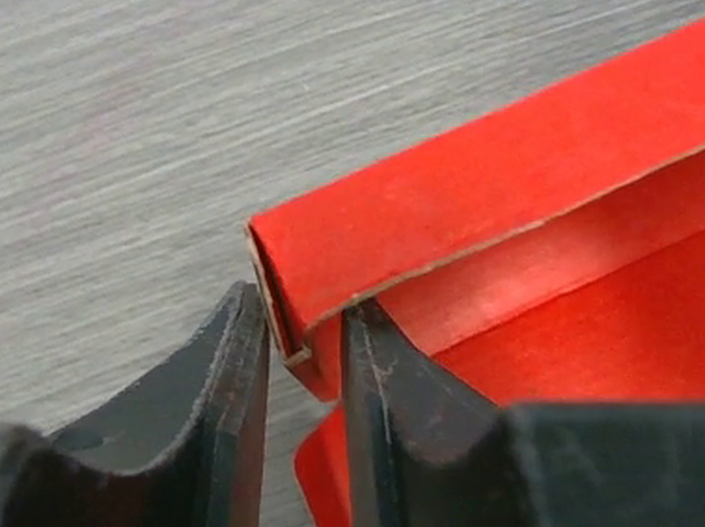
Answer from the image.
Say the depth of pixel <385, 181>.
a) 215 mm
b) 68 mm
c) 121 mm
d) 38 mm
c) 121 mm
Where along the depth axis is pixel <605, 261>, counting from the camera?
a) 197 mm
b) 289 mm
a) 197 mm
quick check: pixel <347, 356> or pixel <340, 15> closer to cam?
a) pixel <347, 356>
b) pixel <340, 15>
a) pixel <347, 356>
